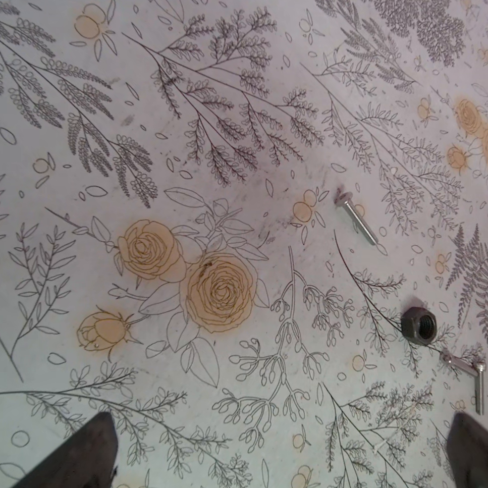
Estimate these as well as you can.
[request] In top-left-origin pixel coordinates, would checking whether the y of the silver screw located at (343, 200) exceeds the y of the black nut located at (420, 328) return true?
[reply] No
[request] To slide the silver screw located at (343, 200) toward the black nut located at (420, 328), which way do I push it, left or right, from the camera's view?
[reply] Right
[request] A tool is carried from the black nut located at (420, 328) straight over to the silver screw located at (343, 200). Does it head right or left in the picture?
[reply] Left
